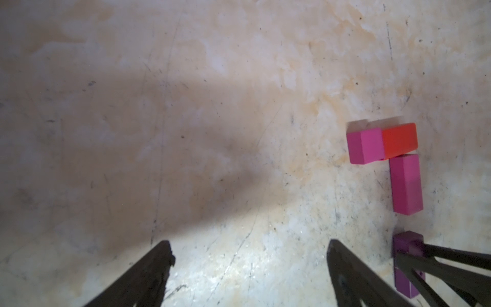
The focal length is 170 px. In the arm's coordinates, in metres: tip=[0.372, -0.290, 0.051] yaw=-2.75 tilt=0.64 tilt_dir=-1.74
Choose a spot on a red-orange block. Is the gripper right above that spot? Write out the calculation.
Red-orange block: pixel (399, 139)
Where the gripper would land: (229, 226)
Error right in the image ~ 0.180 m
Error up in the image ~ 0.066 m
Image right, in the arm's axes = (cos(yaw), sin(yaw)) = (cos(-2.75), sin(-2.75)) = (-0.924, -0.382)
Image up, in the arm's axes = (-sin(yaw), cos(yaw)) = (0.382, -0.924)
Move = error right * image right + error up * image up = 0.180 * (-0.924, -0.382) + 0.066 * (0.382, -0.924) = (-0.141, -0.130) m
Target = tip + move = (0.372, -0.290) + (-0.141, -0.130) = (0.231, -0.420) m
Length of the move = sqrt((-0.141)**2 + (-0.130)**2) = 0.192 m
Lined up (within 0.02 m)? 0.192 >= 0.02, so no
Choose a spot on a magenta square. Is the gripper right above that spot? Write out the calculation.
Magenta square: pixel (365, 146)
Where the gripper would land: (229, 226)
Error right in the image ~ 0.127 m
Error up in the image ~ 0.058 m
Image right, in the arm's axes = (cos(yaw), sin(yaw)) = (cos(-2.75), sin(-2.75)) = (-0.924, -0.382)
Image up, in the arm's axes = (-sin(yaw), cos(yaw)) = (0.382, -0.924)
Move = error right * image right + error up * image up = 0.127 * (-0.924, -0.382) + 0.058 * (0.382, -0.924) = (-0.095, -0.102) m
Target = tip + move = (0.372, -0.290) + (-0.095, -0.102) = (0.277, -0.392) m
Length of the move = sqrt((-0.095)**2 + (-0.102)**2) = 0.139 m
Lined up (within 0.02 m)? 0.139 >= 0.02, so no
